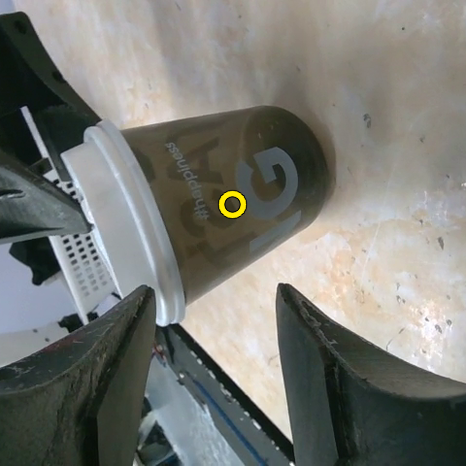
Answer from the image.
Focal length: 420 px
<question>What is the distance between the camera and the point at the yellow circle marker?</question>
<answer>around 17.0 centimetres</answer>
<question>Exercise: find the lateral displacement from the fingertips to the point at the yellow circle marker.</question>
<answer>right 0.6 centimetres</answer>
